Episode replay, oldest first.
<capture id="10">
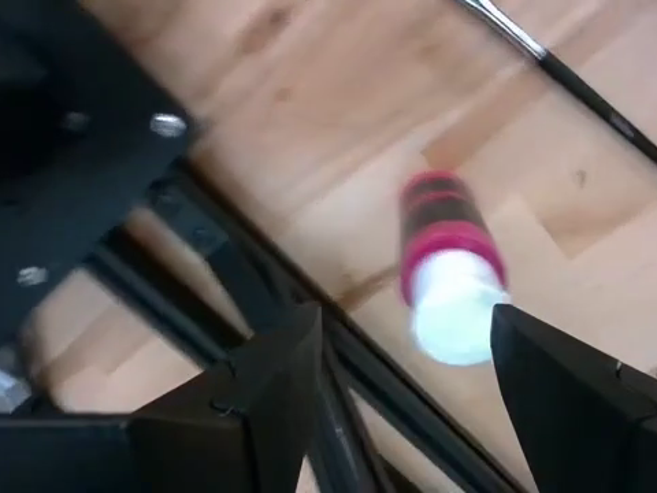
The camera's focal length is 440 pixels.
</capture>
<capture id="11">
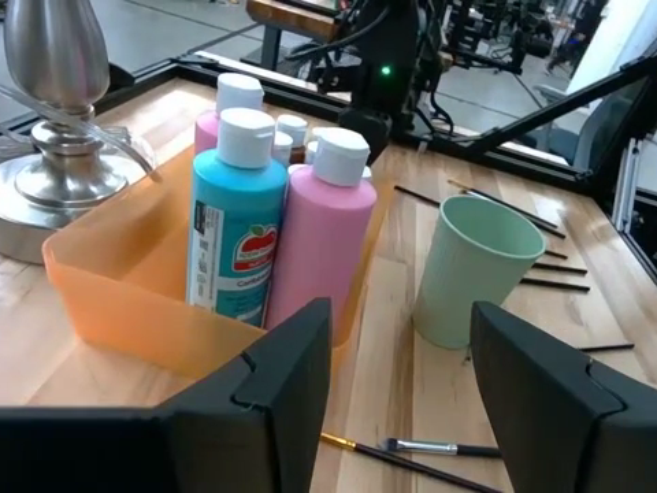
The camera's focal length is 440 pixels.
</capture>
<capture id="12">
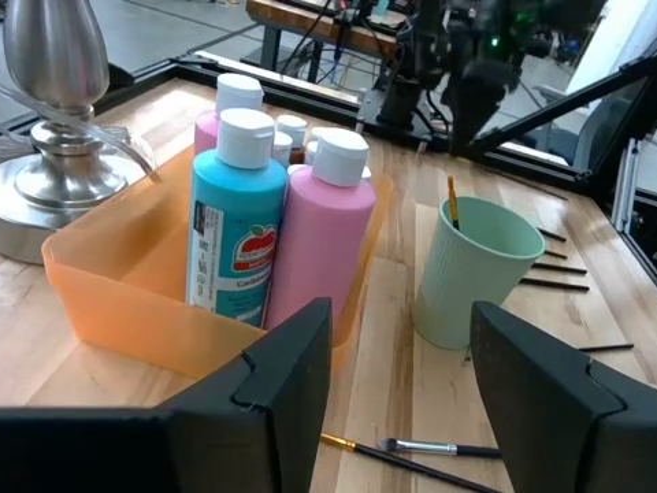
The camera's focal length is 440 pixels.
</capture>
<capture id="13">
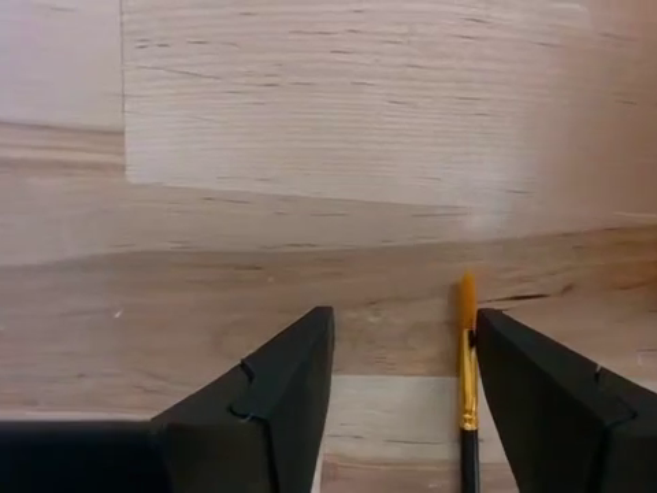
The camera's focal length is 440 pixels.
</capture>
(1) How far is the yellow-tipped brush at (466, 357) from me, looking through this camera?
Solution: 11.2 centimetres
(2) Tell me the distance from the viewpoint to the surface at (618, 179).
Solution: 10.3 centimetres
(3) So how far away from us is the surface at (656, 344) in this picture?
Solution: 11.4 centimetres
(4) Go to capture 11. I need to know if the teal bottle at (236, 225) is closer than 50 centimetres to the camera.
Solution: yes
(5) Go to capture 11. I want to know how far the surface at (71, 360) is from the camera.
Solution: 28.5 centimetres
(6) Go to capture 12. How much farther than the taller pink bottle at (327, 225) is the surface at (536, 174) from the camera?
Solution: 49.7 centimetres
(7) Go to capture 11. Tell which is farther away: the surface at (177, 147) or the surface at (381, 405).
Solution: the surface at (177, 147)
